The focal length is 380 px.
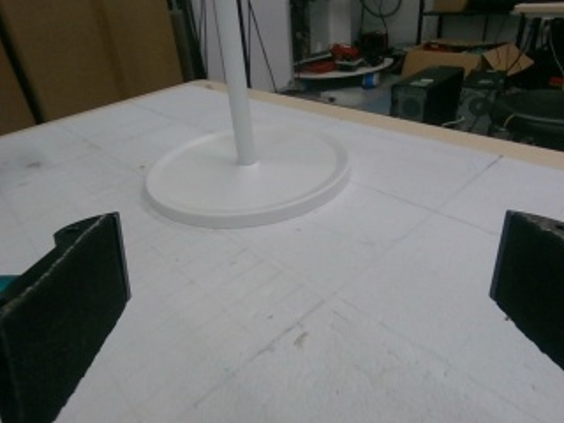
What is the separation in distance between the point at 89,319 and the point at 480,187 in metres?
0.336

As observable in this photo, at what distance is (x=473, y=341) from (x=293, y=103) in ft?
1.542

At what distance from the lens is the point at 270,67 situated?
228.2 centimetres

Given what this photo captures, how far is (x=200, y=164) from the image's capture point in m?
0.403

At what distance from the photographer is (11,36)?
1590 mm

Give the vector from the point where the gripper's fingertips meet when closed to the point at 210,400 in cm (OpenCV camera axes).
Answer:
(-4.0, 8.6, 7.3)

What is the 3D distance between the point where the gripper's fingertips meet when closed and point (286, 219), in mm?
205

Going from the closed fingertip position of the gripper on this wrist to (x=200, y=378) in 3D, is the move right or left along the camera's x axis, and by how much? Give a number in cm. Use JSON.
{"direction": "left", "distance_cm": 4.7}

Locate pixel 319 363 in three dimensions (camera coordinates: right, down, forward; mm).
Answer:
(19, 79, 199)

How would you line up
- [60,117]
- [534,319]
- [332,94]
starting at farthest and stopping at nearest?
[332,94] → [60,117] → [534,319]

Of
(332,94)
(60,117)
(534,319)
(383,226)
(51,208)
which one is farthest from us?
(332,94)

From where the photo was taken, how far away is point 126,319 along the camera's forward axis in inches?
9.28

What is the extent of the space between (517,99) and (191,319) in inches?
47.52

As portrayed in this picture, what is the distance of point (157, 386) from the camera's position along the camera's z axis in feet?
0.640

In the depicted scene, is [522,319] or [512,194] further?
[512,194]

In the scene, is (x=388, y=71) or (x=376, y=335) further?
(x=388, y=71)

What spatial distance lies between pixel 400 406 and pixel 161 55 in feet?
7.340

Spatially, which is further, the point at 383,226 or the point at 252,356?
the point at 383,226

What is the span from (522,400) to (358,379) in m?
0.072

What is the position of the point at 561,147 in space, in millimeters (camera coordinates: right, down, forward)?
(721, -167, 1011)

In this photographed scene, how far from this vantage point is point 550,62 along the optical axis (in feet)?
8.314

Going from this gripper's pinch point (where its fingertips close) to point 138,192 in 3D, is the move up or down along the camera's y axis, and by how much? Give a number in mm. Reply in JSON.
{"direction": "up", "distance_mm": 25}

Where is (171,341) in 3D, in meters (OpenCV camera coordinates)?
(-0.064, 0.075, 0.219)

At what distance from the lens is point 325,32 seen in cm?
317.2

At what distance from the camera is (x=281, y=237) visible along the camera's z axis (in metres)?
0.297

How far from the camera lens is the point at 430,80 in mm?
1704

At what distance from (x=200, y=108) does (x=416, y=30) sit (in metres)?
3.236
